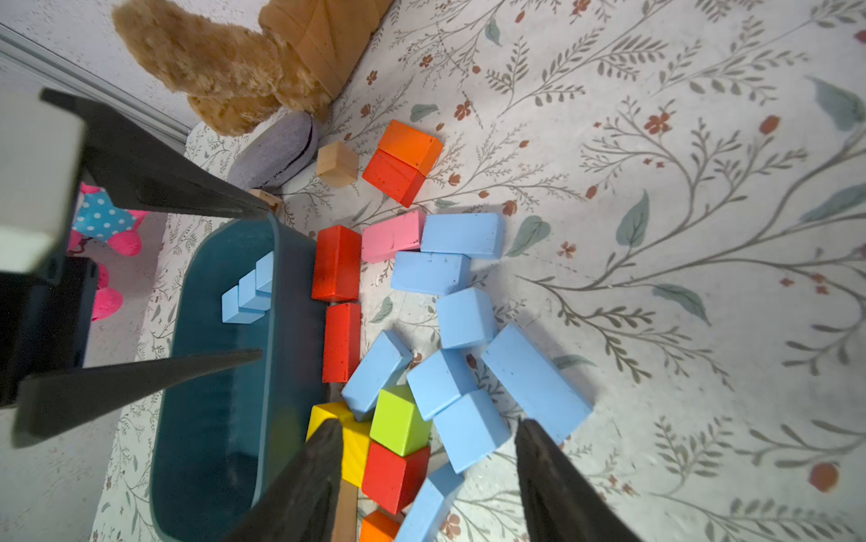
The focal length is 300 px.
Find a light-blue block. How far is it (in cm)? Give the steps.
Position in the image: (542, 392)
Edge pixels: (515, 401), (554, 365)
Size in pixels = √((554 − 515)² + (401 − 365)²) = 53 px
Real size ≈ 2.9 cm
Depth = focal length × real size ÷ size in pixels = 300 × 2.9 ÷ 53 = 16.4 cm
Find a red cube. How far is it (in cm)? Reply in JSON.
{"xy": [395, 475], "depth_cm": 18.8}
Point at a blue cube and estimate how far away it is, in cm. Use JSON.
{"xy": [440, 379], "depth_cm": 18.7}
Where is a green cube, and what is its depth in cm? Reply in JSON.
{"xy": [401, 430], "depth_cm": 19.3}
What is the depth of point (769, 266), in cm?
14.5
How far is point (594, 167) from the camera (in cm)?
19.7
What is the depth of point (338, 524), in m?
0.213
